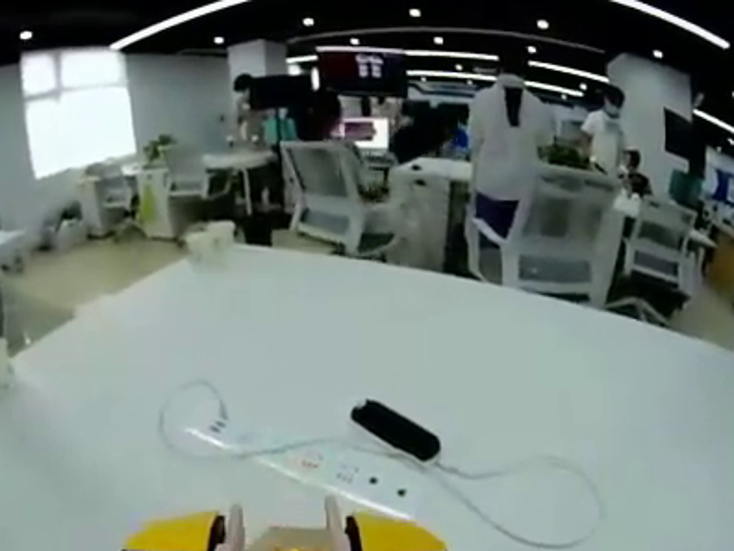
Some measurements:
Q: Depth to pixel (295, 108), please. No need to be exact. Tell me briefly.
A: 12 feet or so.
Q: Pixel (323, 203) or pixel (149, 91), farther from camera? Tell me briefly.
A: I think pixel (149, 91).
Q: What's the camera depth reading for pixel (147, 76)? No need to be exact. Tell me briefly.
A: Its depth is about 15 feet.
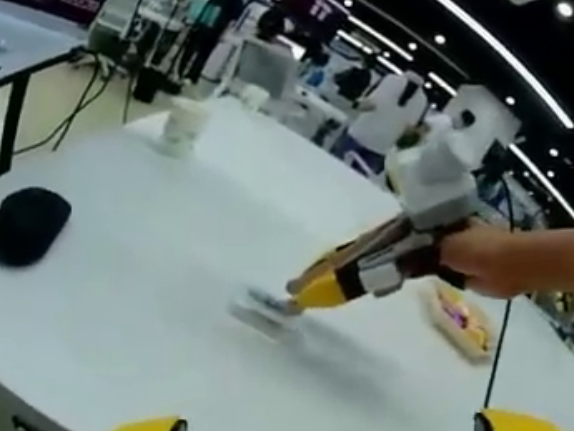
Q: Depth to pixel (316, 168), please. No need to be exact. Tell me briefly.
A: 3 feet or so.
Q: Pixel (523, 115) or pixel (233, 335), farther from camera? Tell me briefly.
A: I think pixel (523, 115).
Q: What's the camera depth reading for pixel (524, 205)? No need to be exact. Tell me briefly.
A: Its depth is about 15 feet.
